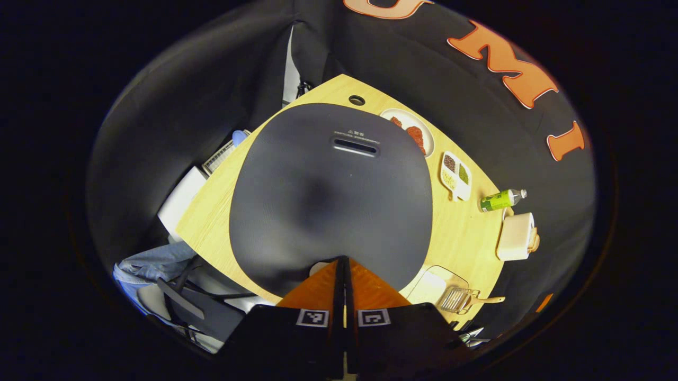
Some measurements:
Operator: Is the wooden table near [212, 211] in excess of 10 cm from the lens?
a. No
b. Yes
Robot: b
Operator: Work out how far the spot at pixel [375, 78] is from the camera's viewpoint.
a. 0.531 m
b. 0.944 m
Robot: a
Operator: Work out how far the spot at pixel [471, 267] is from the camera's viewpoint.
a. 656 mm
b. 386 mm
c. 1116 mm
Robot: b
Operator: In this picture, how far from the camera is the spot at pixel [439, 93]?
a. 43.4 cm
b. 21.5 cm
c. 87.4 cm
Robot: a
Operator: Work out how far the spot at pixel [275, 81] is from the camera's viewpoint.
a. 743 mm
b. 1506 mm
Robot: a
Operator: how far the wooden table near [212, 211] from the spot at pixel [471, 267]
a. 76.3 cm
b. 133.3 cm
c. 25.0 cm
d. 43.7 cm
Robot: a
